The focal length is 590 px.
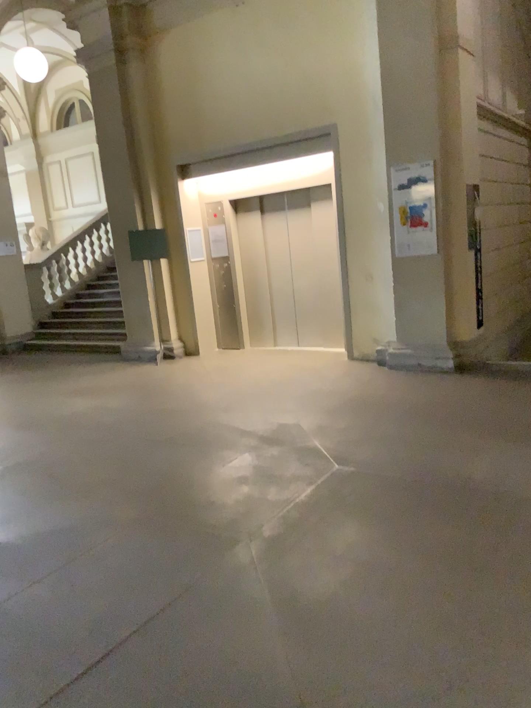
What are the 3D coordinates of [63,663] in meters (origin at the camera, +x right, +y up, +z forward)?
(-0.75, -1.19, 2.21)

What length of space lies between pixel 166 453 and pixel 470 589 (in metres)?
2.54

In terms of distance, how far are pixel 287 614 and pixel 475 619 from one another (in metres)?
0.72

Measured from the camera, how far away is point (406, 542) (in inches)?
111

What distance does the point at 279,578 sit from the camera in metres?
2.63

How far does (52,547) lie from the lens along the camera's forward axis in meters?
3.14

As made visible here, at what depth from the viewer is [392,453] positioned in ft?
13.0

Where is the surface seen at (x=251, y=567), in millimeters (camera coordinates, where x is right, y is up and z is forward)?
(-59, -1029, 2746)

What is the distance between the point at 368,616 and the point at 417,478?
1347mm

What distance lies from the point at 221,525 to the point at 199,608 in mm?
732

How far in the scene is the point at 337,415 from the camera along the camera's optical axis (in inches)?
192

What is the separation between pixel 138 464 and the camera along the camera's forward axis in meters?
4.23

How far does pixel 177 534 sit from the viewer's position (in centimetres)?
314

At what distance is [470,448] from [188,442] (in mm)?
2072

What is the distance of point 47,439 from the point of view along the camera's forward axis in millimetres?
4961

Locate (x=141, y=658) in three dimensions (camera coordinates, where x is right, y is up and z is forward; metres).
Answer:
(-0.46, -1.17, 2.20)

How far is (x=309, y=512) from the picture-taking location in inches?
128

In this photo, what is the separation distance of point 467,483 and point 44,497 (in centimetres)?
264
